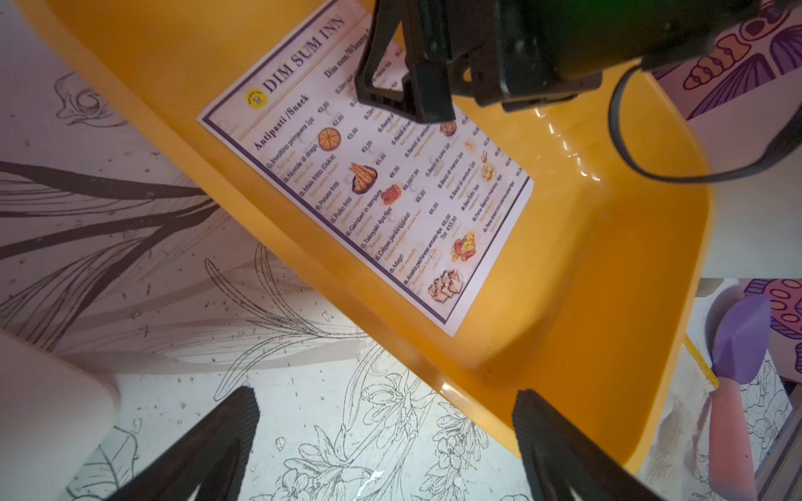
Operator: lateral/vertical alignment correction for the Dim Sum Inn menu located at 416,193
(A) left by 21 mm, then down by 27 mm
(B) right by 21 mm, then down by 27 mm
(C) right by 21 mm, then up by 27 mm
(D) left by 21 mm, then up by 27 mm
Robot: C
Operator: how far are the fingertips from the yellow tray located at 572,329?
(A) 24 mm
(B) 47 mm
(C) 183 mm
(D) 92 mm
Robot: C
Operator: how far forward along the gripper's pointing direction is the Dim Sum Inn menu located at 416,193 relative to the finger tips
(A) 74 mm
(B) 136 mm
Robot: B
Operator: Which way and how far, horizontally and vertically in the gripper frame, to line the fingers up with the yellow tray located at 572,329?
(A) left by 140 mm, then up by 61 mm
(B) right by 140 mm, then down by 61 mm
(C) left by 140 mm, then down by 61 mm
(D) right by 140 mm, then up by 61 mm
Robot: B
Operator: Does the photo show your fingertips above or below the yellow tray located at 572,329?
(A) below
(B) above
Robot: A
